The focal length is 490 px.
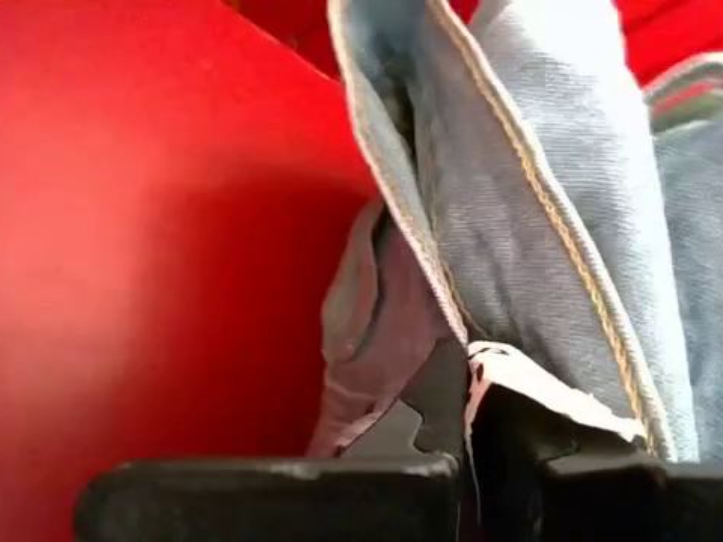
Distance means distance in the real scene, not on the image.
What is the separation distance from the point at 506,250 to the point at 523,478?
0.051 meters

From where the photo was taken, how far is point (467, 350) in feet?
0.318

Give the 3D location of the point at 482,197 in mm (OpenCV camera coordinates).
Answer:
(26, -16, 104)

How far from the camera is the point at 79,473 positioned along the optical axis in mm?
139

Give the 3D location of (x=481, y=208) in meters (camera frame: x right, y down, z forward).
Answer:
(0.026, -0.014, 0.104)

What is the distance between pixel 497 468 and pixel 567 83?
0.264 ft

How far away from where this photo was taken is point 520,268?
3.89 inches

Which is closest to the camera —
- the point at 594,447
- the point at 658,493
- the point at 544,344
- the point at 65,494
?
the point at 658,493

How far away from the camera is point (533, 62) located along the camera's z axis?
0.340ft

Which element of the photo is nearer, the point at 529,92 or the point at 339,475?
the point at 339,475

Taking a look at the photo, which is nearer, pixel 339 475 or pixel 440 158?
pixel 339 475

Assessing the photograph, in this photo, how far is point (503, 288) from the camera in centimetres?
10.1

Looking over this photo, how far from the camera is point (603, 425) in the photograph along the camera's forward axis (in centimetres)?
6.5

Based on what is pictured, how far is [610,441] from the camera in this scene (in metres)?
0.059

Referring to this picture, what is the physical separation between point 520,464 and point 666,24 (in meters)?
0.223

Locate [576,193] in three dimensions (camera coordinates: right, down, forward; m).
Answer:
(0.045, -0.016, 0.098)

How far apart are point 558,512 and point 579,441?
0.040ft

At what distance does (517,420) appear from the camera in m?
0.066

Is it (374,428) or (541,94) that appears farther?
(541,94)

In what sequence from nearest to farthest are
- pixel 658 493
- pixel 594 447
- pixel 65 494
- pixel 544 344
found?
1. pixel 658 493
2. pixel 594 447
3. pixel 544 344
4. pixel 65 494

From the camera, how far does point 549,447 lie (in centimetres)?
5.8

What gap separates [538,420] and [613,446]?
0.035ft
